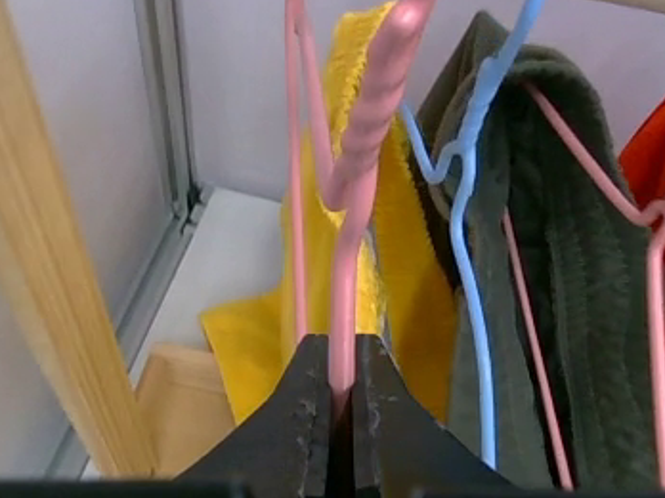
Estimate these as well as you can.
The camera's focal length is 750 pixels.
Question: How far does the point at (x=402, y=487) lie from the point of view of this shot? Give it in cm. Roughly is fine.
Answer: 8

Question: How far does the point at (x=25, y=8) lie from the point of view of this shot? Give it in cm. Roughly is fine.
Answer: 49

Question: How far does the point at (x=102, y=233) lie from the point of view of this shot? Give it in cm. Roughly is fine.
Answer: 70

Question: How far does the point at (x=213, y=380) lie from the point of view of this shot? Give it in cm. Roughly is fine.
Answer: 68

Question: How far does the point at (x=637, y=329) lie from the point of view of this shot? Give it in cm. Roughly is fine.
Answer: 30

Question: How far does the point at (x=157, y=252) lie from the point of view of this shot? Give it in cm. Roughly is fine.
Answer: 84

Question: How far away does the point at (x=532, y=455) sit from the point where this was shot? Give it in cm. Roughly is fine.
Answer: 29

